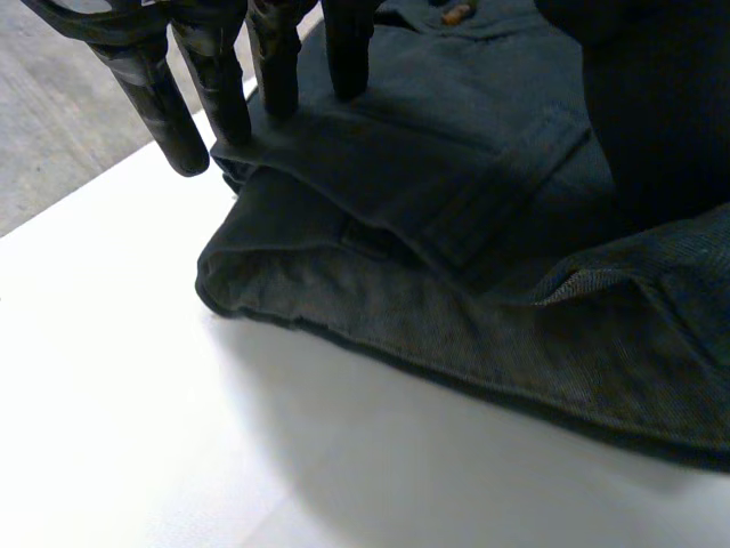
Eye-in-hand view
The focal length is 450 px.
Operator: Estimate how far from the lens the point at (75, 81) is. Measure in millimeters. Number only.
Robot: 493
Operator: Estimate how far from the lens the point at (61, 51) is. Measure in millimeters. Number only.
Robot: 479
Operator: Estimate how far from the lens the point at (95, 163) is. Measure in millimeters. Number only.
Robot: 524
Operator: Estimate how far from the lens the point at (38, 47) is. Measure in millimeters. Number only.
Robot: 466
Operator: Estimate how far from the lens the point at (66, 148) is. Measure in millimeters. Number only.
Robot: 503
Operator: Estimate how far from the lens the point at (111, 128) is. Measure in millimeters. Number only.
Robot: 525
